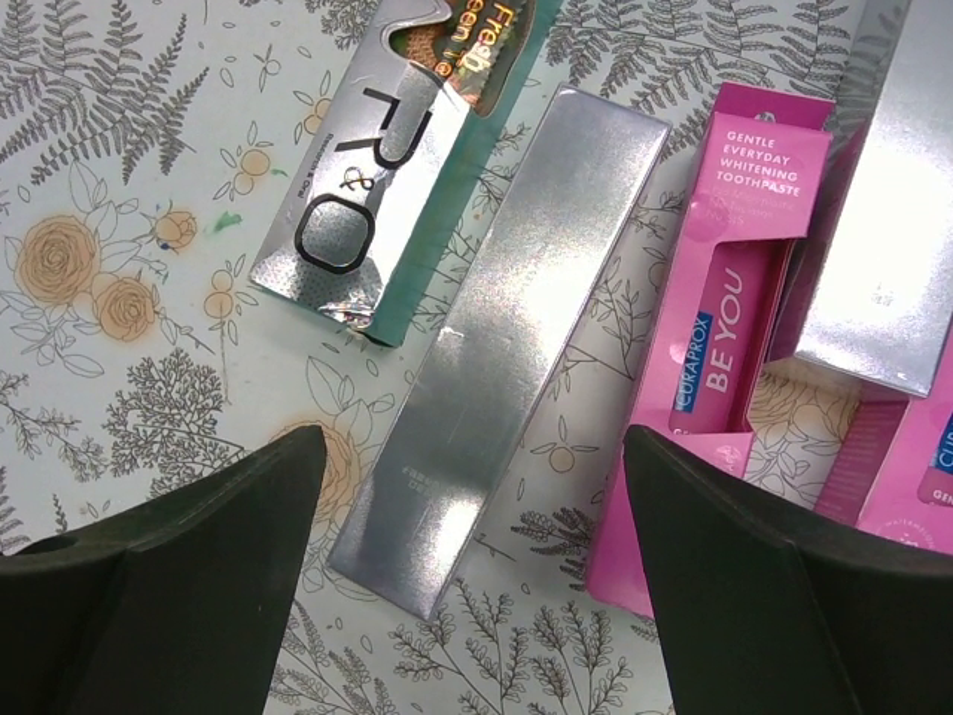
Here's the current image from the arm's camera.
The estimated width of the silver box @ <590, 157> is 0.035 m.
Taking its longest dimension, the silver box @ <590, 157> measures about 0.165 m.
